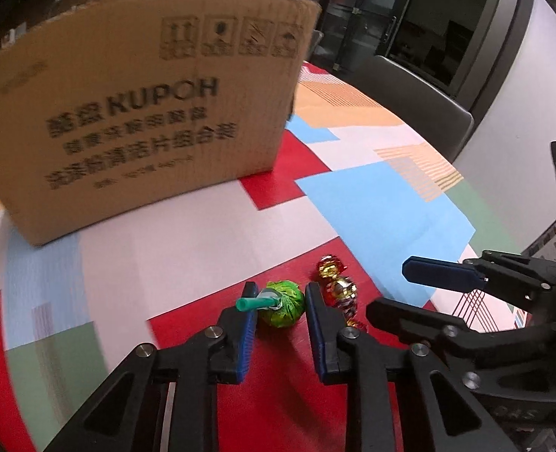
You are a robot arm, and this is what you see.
> does the camera sit more than 0.1 m from the point at (427,181)
Write 1 for yes and 0 for no.
1
> Distance of the point at (329,131) from the lens?
0.288 m
> Between the point at (134,269) and the point at (329,131), what's the distance?
0.275 m
> how far is it the point at (427,181) to the point at (431,359)
0.292 m
